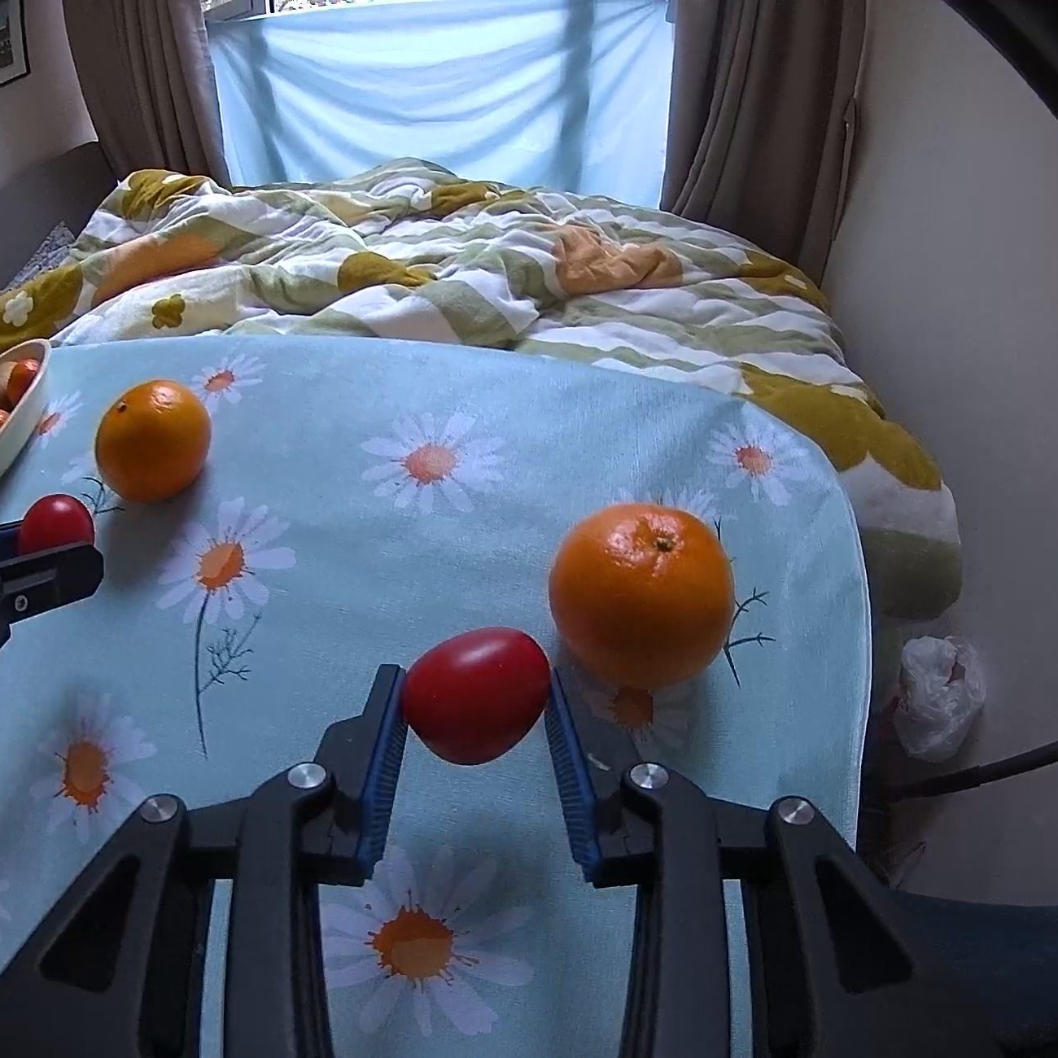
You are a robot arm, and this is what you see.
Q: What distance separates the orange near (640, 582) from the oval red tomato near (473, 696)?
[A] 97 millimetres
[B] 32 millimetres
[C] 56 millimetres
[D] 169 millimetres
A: [C]
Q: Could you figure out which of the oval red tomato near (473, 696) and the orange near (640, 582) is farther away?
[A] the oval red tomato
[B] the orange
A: [B]
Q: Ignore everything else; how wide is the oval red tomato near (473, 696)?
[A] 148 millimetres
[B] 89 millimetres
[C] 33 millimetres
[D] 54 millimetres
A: [C]
